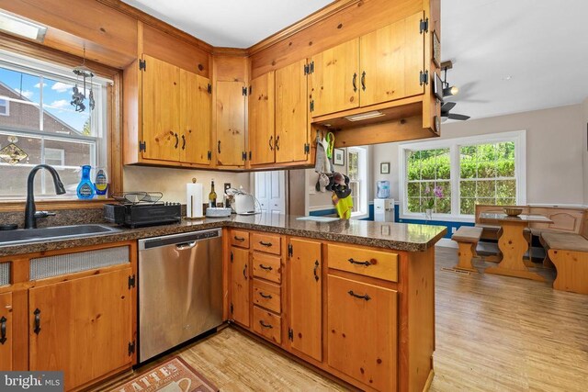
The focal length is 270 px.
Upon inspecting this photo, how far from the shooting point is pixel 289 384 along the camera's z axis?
1.65 m

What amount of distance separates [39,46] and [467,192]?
21.6ft

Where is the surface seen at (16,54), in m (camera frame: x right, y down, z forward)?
(-1.94, -0.99, 1.86)

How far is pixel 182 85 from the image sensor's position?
7.79 ft

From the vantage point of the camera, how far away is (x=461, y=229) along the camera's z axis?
4.60 metres

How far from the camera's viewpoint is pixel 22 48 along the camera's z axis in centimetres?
187

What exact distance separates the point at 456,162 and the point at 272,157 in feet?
15.5

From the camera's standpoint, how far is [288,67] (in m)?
2.37

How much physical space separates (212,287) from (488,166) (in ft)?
18.7

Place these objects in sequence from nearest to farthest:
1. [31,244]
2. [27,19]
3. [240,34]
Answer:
[31,244] < [27,19] < [240,34]

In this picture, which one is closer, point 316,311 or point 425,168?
point 316,311

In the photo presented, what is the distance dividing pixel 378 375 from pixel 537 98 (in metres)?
5.12

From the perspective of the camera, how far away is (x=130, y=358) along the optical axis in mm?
1704

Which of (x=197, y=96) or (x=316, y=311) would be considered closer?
(x=316, y=311)

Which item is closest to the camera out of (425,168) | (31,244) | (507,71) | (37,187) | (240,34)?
(31,244)

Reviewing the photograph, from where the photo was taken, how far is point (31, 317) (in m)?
1.34

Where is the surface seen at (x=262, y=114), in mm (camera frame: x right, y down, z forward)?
(-308, -794, 2594)

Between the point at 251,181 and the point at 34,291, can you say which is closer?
the point at 34,291

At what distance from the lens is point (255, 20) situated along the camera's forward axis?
226cm

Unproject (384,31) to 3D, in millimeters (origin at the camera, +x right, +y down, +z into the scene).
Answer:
(611, -1110, 1803)

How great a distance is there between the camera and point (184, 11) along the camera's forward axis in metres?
2.12

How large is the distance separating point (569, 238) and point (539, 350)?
8.49ft

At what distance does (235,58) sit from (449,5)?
1.92 meters
